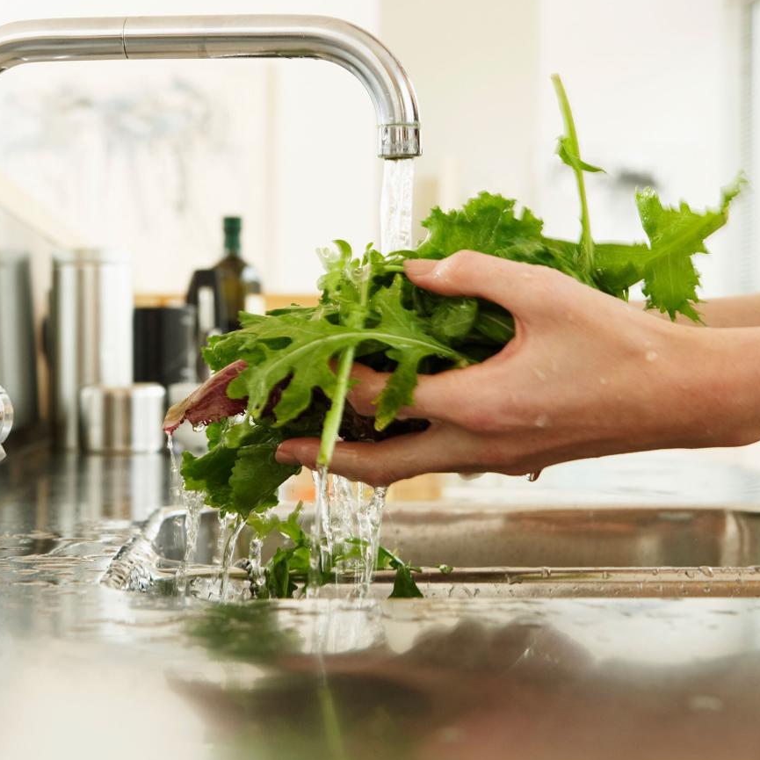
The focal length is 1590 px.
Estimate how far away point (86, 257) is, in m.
1.757
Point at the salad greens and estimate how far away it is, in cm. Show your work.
Pixel: (414, 335)
Endpoints: (181, 466), (739, 177)
Span in pixels = sqrt((739 - 181)^2 + (466 - 177)^2) = 628 px
True span: about 26.8 cm
Distance = focal length * true span / span in pixels = 1590 * 26.8 / 628 = 67.9 cm
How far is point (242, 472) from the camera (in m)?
0.698
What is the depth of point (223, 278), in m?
2.038
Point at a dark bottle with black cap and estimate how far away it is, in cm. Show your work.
Pixel: (235, 280)
Endpoints: (233, 216), (237, 328)
Span in pixels = sqrt((237 - 233)^2 + (328 - 216)^2) = 112 px
True span: about 14.4 cm
Distance = focal length * true span / span in pixels = 1590 * 14.4 / 112 = 204.4 cm
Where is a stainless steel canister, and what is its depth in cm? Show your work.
Pixel: (88, 331)
Endpoints: (68, 449), (102, 249)
Span in pixels = sqrt((102 - 68)^2 + (449 - 249)^2) = 203 px
True span: about 22.4 cm
Distance = focal length * true span / span in pixels = 1590 * 22.4 / 203 = 175.4 cm
